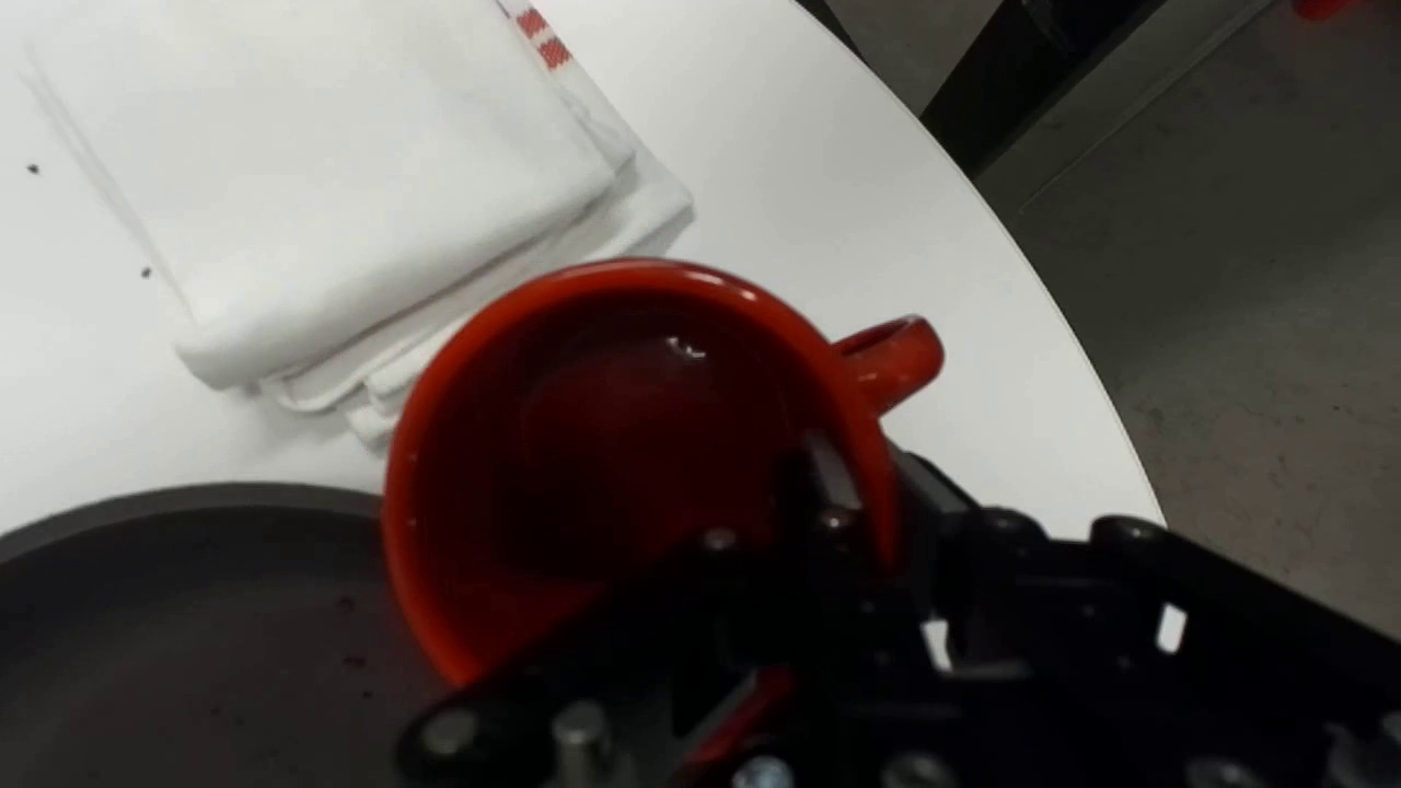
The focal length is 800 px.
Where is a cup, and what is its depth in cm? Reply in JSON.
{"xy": [610, 408], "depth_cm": 20.1}
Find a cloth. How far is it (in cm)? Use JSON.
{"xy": [333, 146], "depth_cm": 26.5}
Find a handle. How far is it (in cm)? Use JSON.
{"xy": [892, 354], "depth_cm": 17.3}
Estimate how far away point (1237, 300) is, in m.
1.064
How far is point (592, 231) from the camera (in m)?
0.279
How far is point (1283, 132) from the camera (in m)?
1.111
